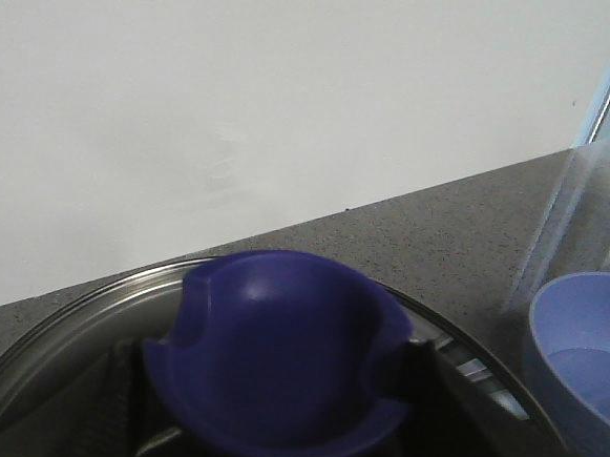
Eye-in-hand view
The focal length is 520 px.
[request] left or right to line up w/ the light-blue bowl at (566, 352)?
A: right
B: left
[reply] A
[request] how far ahead along the gripper direction is the light-blue bowl at (566, 352)
A: 10.4 cm
B: 19.9 cm
[reply] B
